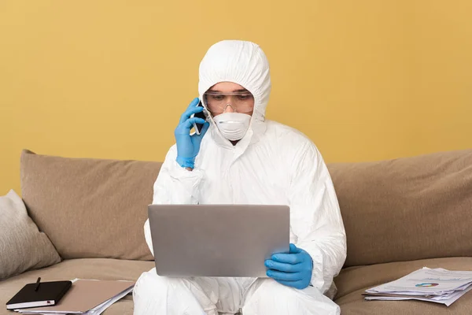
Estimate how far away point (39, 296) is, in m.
2.260
